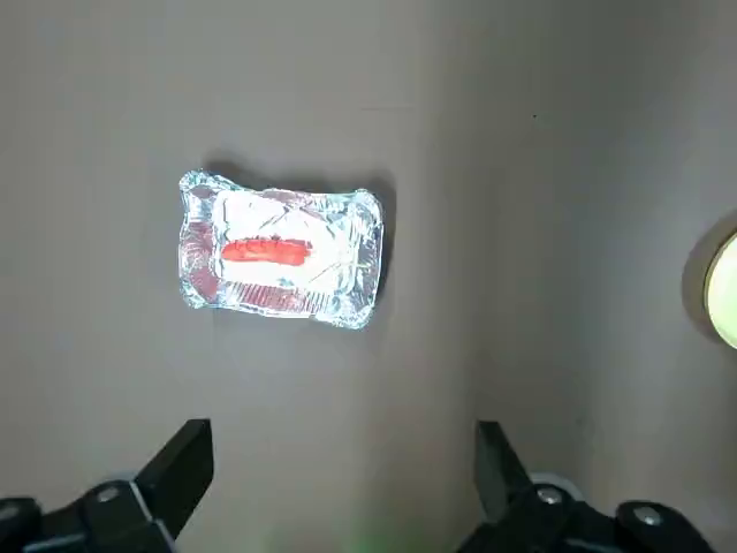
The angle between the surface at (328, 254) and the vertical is 87°.
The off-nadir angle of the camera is 13°.
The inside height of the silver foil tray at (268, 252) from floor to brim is 3.5 cm.
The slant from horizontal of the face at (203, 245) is 57°.
